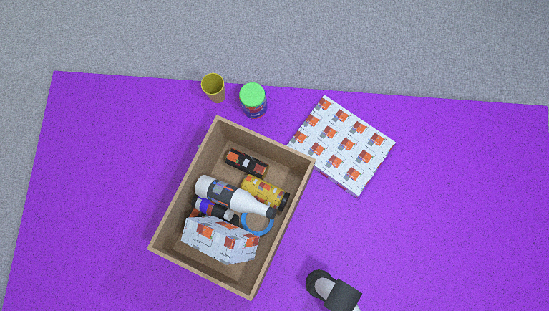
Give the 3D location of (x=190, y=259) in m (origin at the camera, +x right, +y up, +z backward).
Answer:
(-0.246, -0.303, -1.291)

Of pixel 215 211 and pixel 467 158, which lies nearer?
pixel 215 211

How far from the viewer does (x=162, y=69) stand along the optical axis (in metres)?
2.175

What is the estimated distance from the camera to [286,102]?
1.459 m

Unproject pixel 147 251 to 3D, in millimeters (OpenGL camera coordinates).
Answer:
(-390, -293, -1360)

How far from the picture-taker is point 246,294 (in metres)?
1.113

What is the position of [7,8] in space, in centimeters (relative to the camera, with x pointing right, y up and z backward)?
(-137.1, 75.1, -227.5)

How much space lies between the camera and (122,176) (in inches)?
55.74

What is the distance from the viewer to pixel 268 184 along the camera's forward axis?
4.383 ft

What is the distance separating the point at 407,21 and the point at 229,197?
1508mm

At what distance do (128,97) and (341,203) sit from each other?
2.557ft

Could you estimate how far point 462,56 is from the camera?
7.055 feet

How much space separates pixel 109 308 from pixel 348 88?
1.402m

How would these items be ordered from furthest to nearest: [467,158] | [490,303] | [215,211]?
1. [467,158]
2. [490,303]
3. [215,211]

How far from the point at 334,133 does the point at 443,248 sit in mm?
475

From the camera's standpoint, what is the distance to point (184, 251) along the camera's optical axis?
135.4 cm

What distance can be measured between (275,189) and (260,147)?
0.439 feet

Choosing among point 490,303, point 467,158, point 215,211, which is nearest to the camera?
point 215,211

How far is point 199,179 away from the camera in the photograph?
121.1 centimetres

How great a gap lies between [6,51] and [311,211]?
182.3 centimetres

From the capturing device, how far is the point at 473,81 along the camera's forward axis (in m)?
2.119

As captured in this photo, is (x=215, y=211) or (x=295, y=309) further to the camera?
(x=295, y=309)

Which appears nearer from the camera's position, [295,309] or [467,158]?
[295,309]
